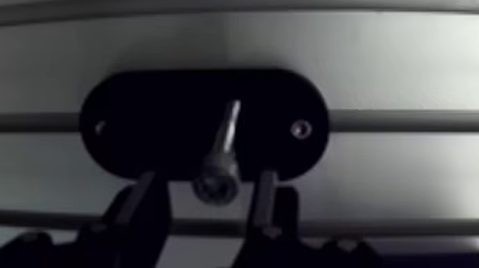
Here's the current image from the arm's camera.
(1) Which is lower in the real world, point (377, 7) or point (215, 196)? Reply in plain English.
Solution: It's point (377, 7).
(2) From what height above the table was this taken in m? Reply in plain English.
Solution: It's 0.214 m up.
